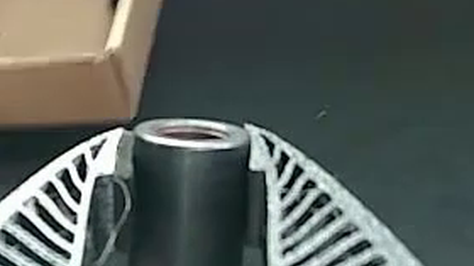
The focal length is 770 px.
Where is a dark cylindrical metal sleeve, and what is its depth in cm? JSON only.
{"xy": [187, 248], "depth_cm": 12.0}
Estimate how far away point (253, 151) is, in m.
0.127
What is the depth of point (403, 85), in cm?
34.2
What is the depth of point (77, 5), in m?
0.421
